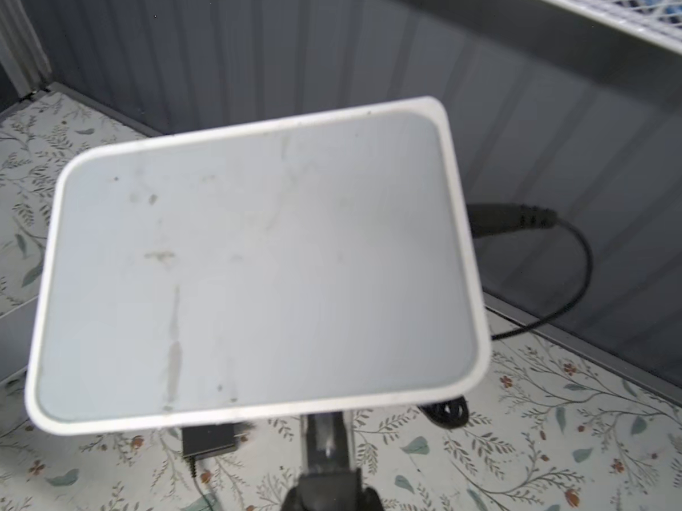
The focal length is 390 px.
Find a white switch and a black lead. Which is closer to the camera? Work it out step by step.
White switch: pixel (257, 264), depth ≈ 9.3 cm
Black lead: pixel (589, 264), depth ≈ 43.9 cm
Depths: 9.3 < 43.9
Closer: white switch
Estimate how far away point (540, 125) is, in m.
0.370
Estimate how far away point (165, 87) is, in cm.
56.6
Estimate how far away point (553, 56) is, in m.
0.327
